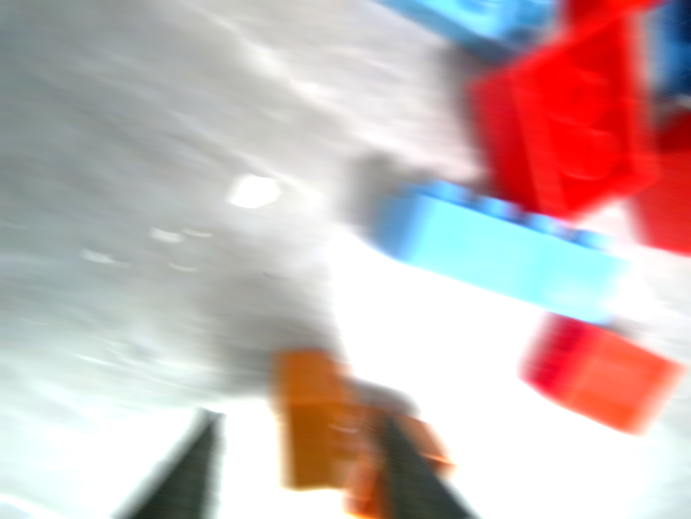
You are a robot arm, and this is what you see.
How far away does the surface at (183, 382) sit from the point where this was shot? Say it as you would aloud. eleven centimetres
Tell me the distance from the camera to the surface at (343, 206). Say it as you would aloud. eleven centimetres
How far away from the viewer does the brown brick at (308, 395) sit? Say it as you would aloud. nine centimetres
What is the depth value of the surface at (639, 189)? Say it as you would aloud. twelve centimetres
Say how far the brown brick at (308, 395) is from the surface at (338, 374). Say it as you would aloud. two centimetres
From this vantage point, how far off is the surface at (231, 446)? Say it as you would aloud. twelve centimetres
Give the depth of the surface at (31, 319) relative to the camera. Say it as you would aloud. ten centimetres
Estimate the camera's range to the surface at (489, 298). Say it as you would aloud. thirteen centimetres
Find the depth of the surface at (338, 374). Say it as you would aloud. eleven centimetres
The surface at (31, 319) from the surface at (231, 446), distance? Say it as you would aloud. nine centimetres
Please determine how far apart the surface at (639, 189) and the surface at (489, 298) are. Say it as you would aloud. six centimetres
